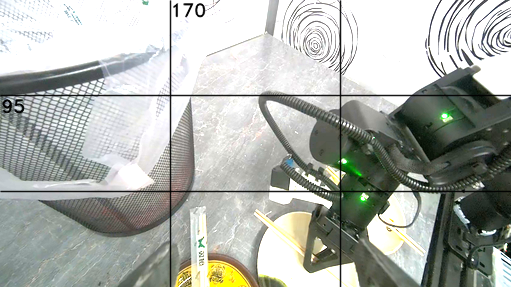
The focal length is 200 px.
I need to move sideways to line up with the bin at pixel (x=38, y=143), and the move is 15.3 cm left.
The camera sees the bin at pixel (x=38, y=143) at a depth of 13.7 cm.
